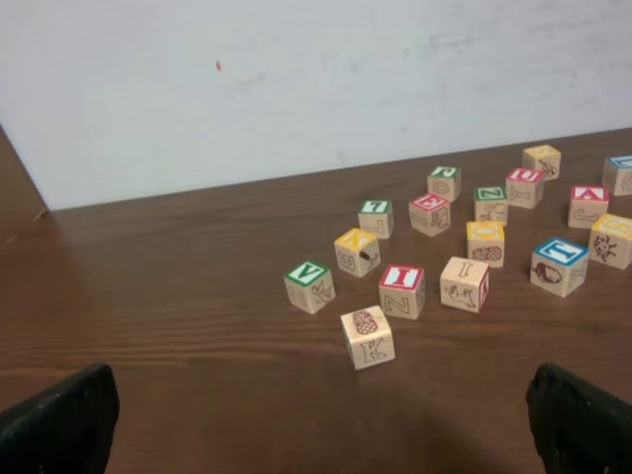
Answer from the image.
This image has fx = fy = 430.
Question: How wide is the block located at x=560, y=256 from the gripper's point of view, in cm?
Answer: The width across the block located at x=560, y=256 works out to 4.1 cm.

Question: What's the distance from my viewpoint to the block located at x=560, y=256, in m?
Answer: The depth of the block located at x=560, y=256 is 0.325 m.

